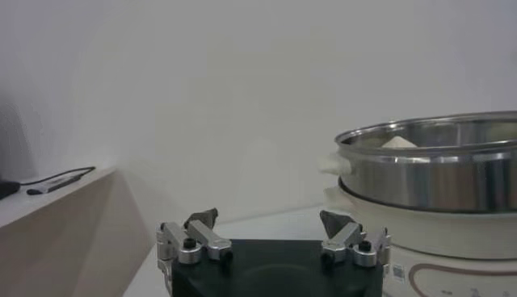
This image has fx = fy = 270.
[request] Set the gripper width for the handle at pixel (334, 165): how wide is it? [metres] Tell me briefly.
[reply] Around 0.047 metres across.
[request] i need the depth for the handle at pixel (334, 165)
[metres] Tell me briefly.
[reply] Roughly 0.387 metres.
